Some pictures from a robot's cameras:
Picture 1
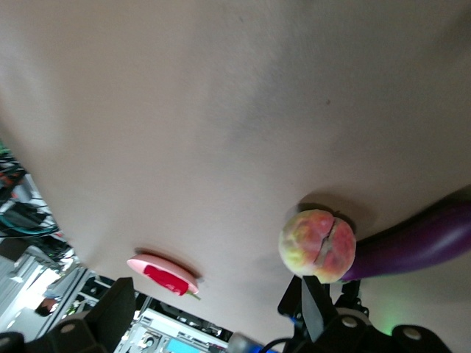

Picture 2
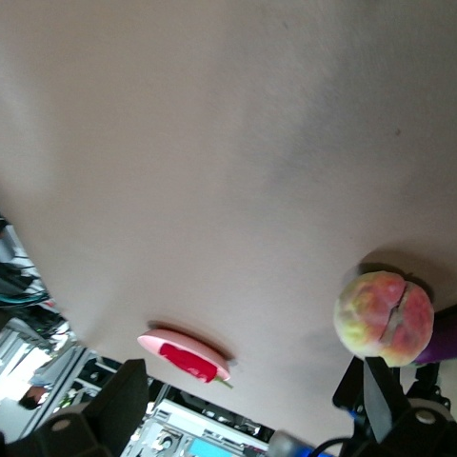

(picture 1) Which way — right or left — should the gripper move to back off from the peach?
Left.

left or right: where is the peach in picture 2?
Right.

